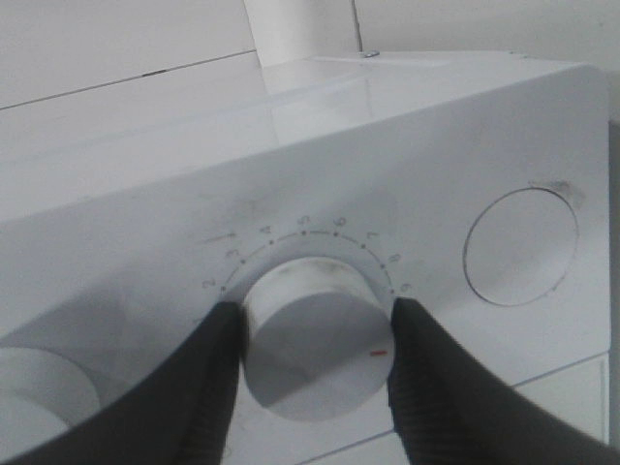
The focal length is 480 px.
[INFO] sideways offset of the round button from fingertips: right: 2.3 inches
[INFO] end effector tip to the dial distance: 0.5 inches
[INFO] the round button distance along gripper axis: 0.8 inches
